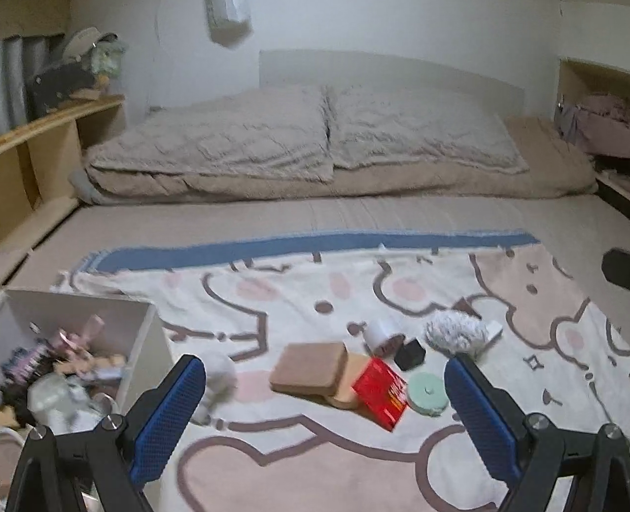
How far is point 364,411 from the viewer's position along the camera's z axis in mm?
275

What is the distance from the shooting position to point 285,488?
0.205m

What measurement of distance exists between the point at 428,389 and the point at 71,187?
1.086 m

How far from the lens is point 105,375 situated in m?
0.232

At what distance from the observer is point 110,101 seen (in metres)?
0.816

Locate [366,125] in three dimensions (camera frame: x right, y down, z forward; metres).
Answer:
(0.140, -0.367, 0.783)

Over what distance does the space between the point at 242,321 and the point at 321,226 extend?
0.312m

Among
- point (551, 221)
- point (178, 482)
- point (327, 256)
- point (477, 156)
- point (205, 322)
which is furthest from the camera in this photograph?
point (477, 156)

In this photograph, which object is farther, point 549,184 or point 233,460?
point 549,184

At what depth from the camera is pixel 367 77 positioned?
0.983 metres

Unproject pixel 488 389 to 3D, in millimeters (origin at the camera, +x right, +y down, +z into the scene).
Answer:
(55, 41, 77)

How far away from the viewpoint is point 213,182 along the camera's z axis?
727 mm

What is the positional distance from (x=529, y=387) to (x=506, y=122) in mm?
1199

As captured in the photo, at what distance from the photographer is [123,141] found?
705 mm

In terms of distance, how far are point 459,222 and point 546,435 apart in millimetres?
675

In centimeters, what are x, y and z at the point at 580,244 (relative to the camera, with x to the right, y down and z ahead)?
(69.7, -4.4, 56.6)

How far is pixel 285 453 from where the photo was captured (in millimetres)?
236

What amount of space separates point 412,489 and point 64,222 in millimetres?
965

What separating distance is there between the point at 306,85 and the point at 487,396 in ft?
3.467

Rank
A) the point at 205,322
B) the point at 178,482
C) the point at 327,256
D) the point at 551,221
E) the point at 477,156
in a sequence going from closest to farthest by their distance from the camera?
the point at 178,482 < the point at 205,322 < the point at 327,256 < the point at 551,221 < the point at 477,156

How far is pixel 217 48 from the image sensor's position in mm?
872

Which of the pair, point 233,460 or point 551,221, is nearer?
point 233,460
